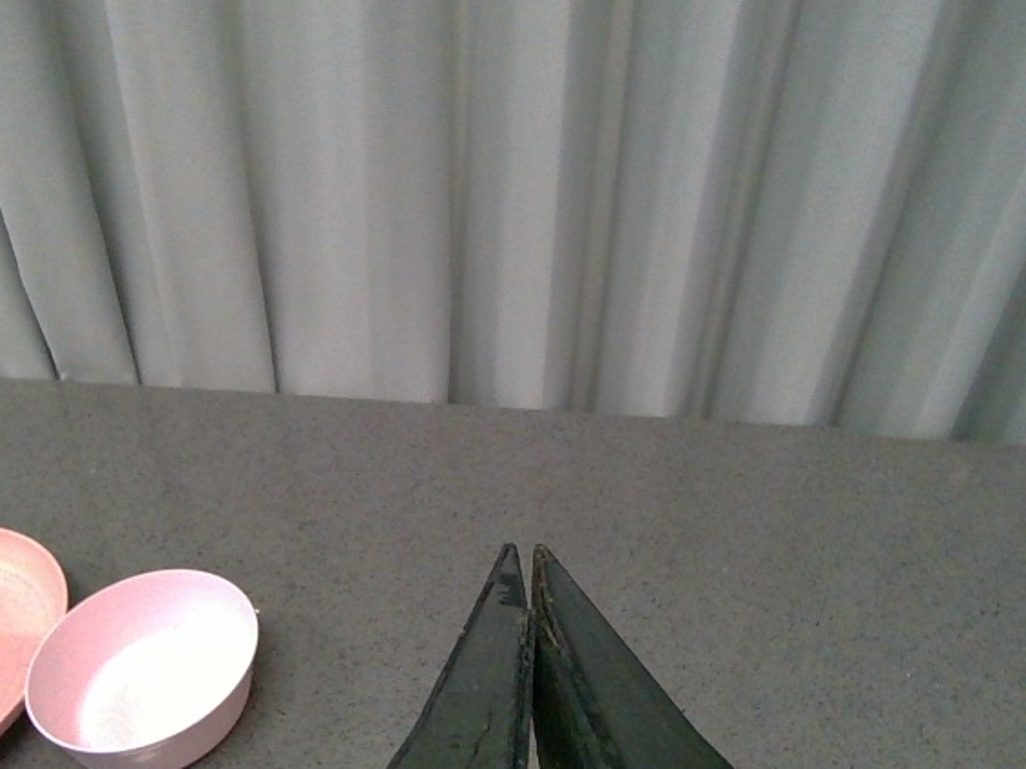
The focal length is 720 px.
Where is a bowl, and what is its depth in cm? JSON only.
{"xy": [142, 670], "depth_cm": 42.2}
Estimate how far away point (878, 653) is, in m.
0.441
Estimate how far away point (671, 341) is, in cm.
66.5
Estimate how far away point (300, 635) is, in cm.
45.2
